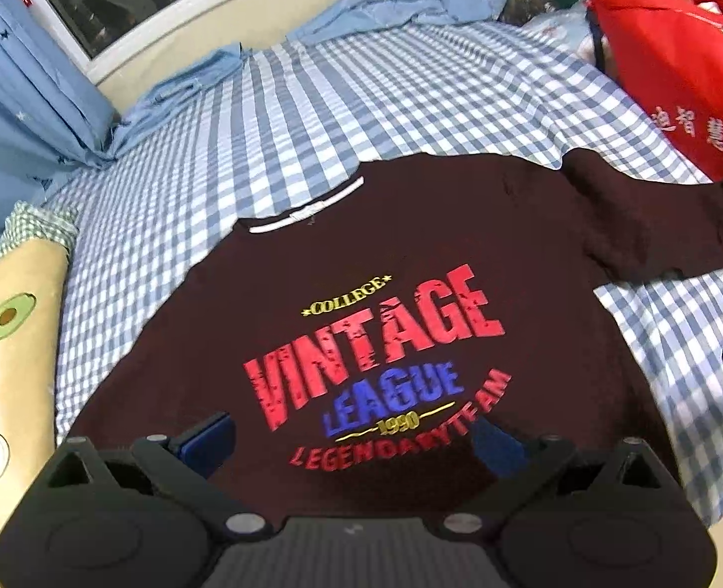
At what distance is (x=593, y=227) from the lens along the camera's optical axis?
1.235 ft

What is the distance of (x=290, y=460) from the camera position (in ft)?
1.144

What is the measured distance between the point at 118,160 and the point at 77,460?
1.173 meters

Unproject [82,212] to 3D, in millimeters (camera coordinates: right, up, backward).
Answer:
(-800, 259, -835)

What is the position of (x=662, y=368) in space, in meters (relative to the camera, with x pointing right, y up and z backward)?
(0.304, -0.066, -0.277)

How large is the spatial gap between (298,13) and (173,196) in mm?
792

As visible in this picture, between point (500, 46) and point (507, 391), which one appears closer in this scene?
point (507, 391)

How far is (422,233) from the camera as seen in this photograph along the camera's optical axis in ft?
1.494

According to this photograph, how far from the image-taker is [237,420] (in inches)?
15.46

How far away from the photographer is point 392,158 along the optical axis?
1.794ft

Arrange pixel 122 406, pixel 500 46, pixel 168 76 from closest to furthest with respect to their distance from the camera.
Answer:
1. pixel 122 406
2. pixel 500 46
3. pixel 168 76

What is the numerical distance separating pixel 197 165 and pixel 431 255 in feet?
1.839

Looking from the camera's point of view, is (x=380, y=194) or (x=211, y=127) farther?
(x=211, y=127)

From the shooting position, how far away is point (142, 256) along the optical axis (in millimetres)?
612

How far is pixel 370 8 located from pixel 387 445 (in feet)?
3.777

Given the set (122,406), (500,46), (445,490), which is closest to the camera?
(445,490)

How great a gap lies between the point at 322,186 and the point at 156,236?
341mm

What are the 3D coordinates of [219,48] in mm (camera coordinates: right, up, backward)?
(-444, 803, -944)

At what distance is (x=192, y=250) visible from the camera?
1.868 ft

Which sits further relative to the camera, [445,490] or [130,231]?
[130,231]

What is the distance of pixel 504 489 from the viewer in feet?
0.220

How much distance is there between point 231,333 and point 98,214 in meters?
0.665

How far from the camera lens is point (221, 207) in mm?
602
